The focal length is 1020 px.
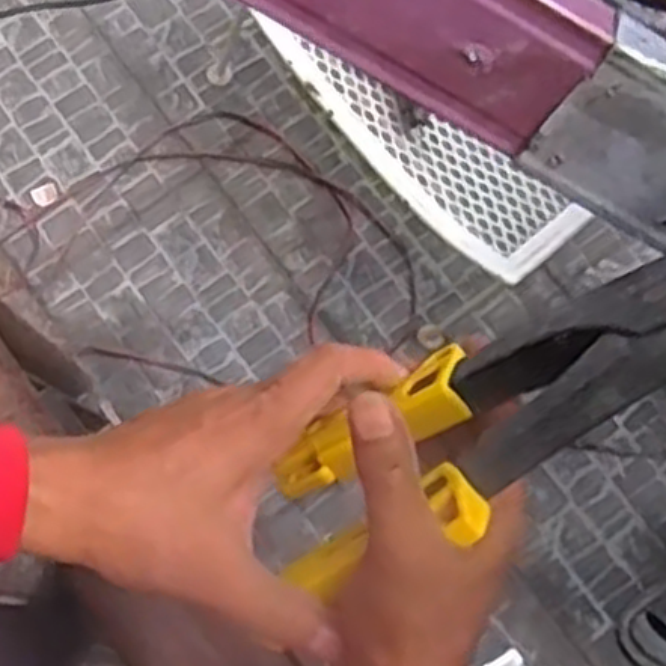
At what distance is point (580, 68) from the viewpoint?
41.2cm

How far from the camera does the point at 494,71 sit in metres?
0.42

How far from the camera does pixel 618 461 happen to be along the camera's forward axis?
151.2 cm

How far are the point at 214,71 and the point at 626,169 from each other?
119.3cm

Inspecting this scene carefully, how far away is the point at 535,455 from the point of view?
387 millimetres

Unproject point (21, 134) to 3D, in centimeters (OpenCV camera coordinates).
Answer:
(-47.9, -30.4, 152.4)

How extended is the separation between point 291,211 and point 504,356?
1.12 metres

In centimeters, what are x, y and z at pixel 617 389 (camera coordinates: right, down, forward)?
(10.2, 1.9, 37.7)

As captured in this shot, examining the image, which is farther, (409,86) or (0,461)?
(409,86)

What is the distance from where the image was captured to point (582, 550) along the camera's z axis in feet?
4.92

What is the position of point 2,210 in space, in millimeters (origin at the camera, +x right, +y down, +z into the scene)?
(-496, -184, 1497)

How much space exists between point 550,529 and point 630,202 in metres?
1.12

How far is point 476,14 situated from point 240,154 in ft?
3.76

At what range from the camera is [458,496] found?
384mm

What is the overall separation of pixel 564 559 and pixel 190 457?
1193 millimetres

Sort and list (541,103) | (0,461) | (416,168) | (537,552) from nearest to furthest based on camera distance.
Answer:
(0,461) → (541,103) → (416,168) → (537,552)

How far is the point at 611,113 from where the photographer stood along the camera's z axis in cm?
42.3

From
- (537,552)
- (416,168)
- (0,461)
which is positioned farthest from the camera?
(537,552)

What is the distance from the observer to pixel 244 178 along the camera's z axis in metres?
1.52

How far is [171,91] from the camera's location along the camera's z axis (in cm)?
155.6

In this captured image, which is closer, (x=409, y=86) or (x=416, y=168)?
(x=409, y=86)

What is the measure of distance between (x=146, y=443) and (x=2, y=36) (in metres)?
1.32
